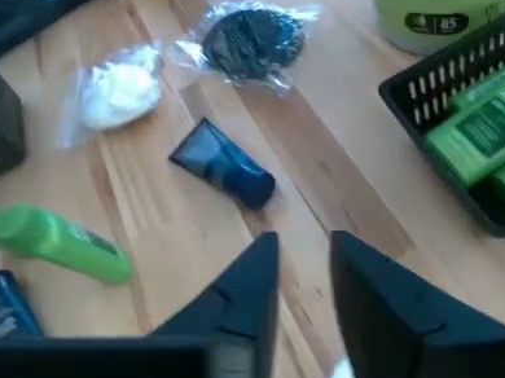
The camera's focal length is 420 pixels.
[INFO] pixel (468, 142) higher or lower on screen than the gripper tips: higher
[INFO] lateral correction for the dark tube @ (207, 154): left
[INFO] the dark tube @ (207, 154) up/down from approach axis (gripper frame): down by 1.7 inches
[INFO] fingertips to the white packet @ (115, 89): 12.3 inches
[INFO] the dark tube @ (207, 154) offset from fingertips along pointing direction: 8.2 inches
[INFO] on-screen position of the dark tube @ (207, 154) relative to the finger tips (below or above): above
